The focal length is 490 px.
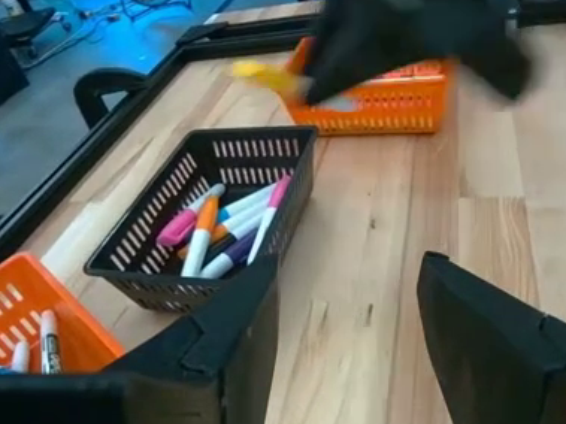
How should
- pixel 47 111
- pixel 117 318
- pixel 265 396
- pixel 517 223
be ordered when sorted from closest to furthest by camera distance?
pixel 265 396, pixel 517 223, pixel 117 318, pixel 47 111

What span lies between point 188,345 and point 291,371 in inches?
8.52

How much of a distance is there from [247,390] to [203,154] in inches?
13.33

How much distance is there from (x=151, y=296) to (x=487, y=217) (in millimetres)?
223

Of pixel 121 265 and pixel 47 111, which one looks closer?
pixel 121 265

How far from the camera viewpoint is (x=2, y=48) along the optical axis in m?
3.19

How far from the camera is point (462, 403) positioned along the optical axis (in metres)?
0.08

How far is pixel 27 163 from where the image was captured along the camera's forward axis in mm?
2454

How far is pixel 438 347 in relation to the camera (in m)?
0.09

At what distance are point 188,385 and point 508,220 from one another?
0.31m

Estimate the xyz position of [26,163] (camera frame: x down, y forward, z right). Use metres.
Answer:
(-0.244, 2.459, -1.277)

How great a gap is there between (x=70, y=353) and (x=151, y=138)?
27.2cm

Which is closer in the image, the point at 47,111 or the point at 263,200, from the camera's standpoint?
the point at 263,200

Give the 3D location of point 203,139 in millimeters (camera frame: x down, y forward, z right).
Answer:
(-59, 392, -63)

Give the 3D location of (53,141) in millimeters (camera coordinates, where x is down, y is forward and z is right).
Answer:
(-375, 2588, -1207)

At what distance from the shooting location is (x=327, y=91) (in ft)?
0.84

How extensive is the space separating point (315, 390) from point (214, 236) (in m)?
0.14

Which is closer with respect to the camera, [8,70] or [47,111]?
[47,111]

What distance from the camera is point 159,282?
284mm

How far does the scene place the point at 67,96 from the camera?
9.952 ft

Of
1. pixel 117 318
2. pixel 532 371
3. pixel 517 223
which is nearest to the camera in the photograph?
pixel 532 371

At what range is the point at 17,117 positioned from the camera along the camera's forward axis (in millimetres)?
2963

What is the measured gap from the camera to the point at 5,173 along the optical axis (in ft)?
7.95
